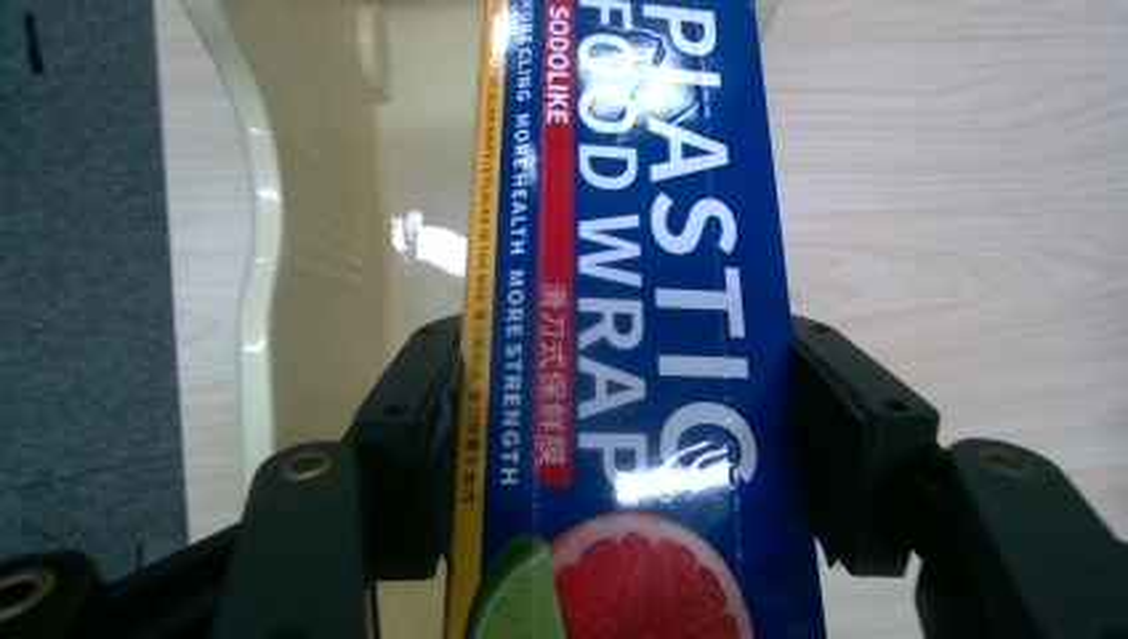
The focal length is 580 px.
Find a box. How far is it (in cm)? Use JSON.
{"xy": [631, 536], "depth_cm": 8.1}
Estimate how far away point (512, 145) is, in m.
0.104
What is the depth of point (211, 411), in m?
0.322
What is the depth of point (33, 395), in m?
0.985
